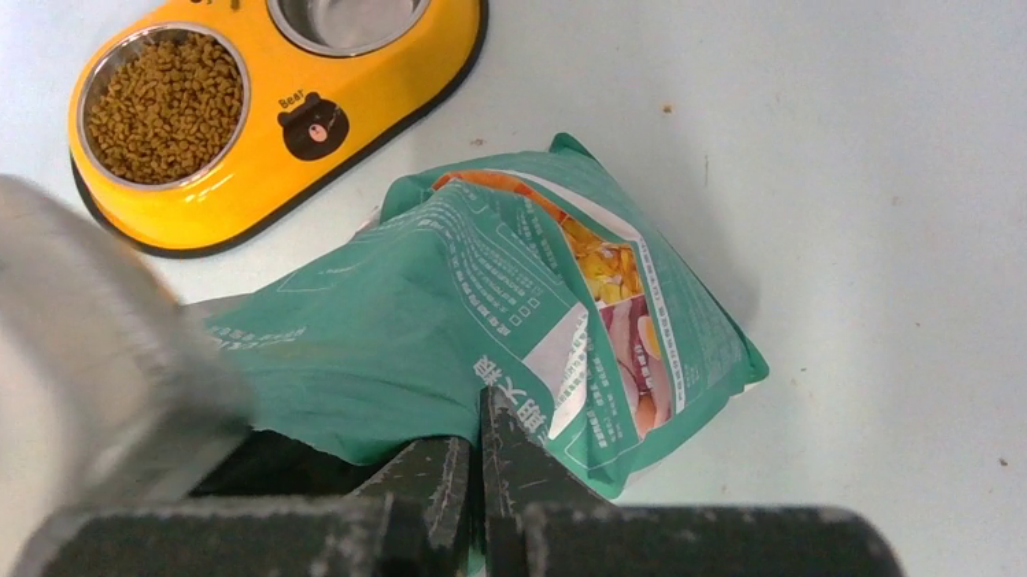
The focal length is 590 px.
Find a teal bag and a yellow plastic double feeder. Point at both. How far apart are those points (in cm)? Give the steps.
Teal bag: pixel (513, 287), depth: about 17.3 cm
Yellow plastic double feeder: pixel (353, 65), depth: about 44.2 cm
Difference in the image plane: about 21.5 cm
Depth difference = 44.2 - 17.3 = 26.9 cm
Total distance = sqrt(difference in the image plane^2 + depth difference^2) = sqrt(21.5^2 + 26.9^2) = 34.4 cm
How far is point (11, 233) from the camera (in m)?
0.067
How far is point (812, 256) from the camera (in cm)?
43.6
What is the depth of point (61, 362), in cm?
6.3
